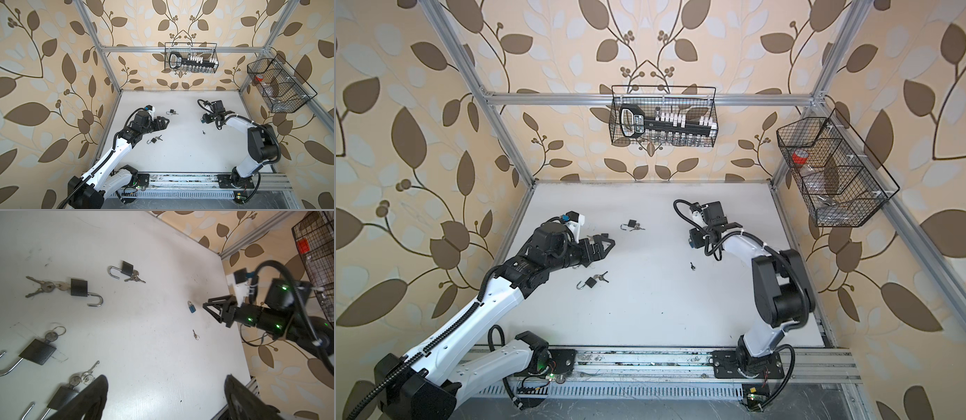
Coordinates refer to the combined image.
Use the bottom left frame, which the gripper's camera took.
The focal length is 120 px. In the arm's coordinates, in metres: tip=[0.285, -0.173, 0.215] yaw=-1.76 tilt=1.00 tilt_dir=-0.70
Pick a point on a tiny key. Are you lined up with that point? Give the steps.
Tiny key: pixel (195, 335)
Spot straight below the gripper: (106, 370)
Offset right in the image: about 0.286 m
Offset up in the image: about 0.104 m
Image right, in the arm's axes = (cos(yaw), sin(yaw)) = (cos(-1.76), sin(-1.76)) = (-0.188, -0.982)
Image up, in the arm's axes = (-sin(yaw), cos(yaw)) = (0.982, -0.188)
Move = offset right * image right + offset up * image up = 0.286 * (-0.188, -0.982) + 0.104 * (0.982, -0.188) = (0.048, -0.300) m
Goal = tip + move = (0.285, -0.173) + (0.048, -0.300) = (0.333, -0.473) m
Length of the move = sqrt(0.048^2 + (-0.300)^2) = 0.304 m
Lined up (within 0.02 m)? 0.304 >= 0.02, so no
